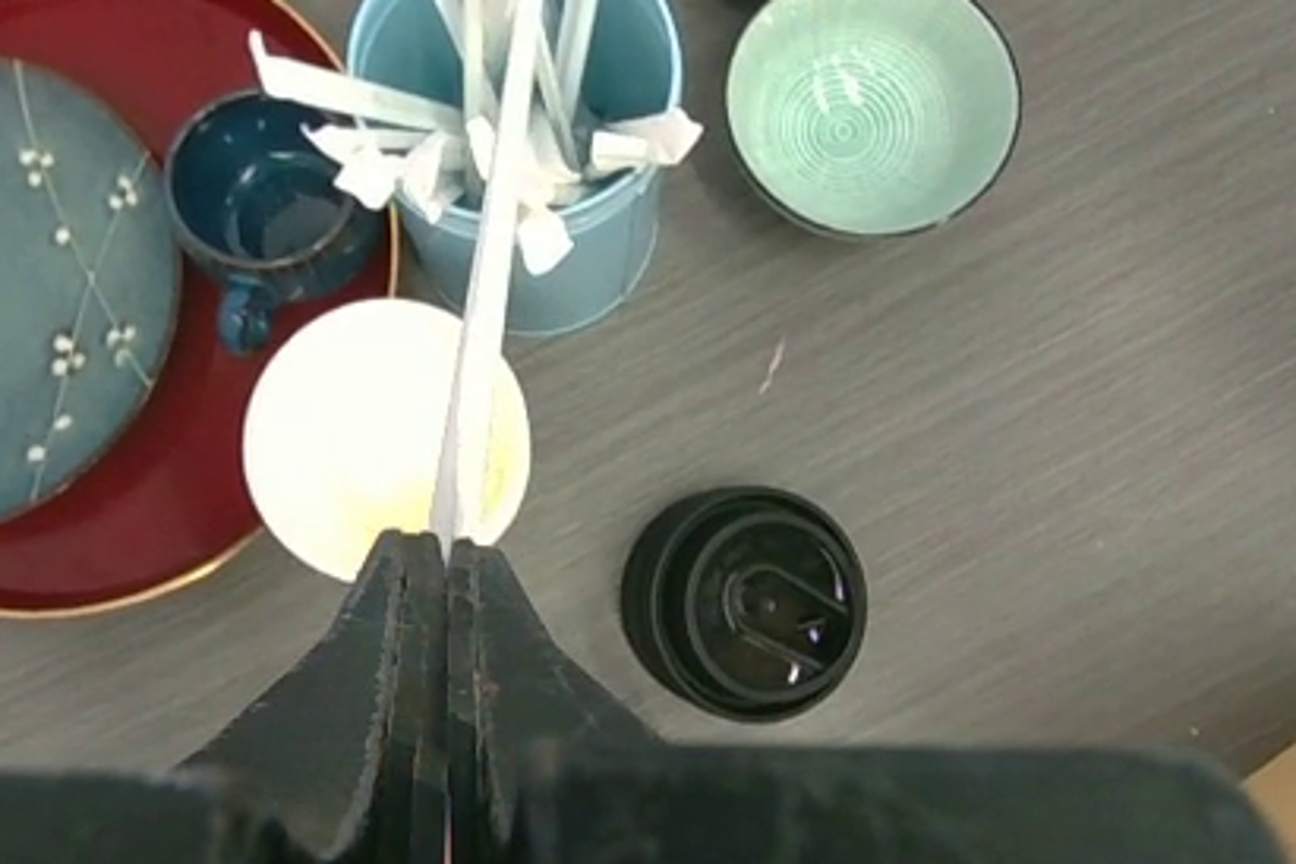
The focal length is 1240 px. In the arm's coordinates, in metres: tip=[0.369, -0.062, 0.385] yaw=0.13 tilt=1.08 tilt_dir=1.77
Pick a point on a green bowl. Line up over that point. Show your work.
Green bowl: pixel (875, 99)
Spot straight below the gripper: (559, 629)
Error right in the picture ≈ 0.135 m
Error up in the picture ≈ 0.212 m
Picture right, in the arm's axes = (cos(yaw), sin(yaw)) = (cos(0.13), sin(0.13)) = (0.992, 0.130)
Picture up, in the arm's axes = (-sin(yaw), cos(yaw)) = (-0.130, 0.992)
Move = error right × picture right + error up × picture up = 0.135 × (0.992, 0.130) + 0.212 × (-0.130, 0.992) = (0.106, 0.228) m
New position = tip + move = (0.369, -0.062) + (0.106, 0.228) = (0.475, 0.166) m
Distance to move = √(0.106² + 0.228²) = 0.251 m
Already lined up (within 0.02 m)? 0.251 ≥ 0.02, so no
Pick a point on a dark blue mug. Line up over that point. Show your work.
Dark blue mug: pixel (247, 193)
Spot straight below the gripper: (559, 629)
Error right in the picture ≈ -0.131 m
Error up in the picture ≈ 0.186 m
Picture right, in the arm's axes = (cos(yaw), sin(yaw)) = (cos(0.13), sin(0.13)) = (0.992, 0.130)
Picture up, in the arm's axes = (-sin(yaw), cos(yaw)) = (-0.130, 0.992)
Move = error right × picture right + error up × picture up = -0.131 × (0.992, 0.130) + 0.186 × (-0.130, 0.992) = (-0.154, 0.167) m
New position = tip + move = (0.369, -0.062) + (-0.154, 0.167) = (0.215, 0.105) m
Distance to move = √((-0.154)² + 0.167²) = 0.227 m
Already lined up (within 0.02 m)? 0.227 ≥ 0.02, so no
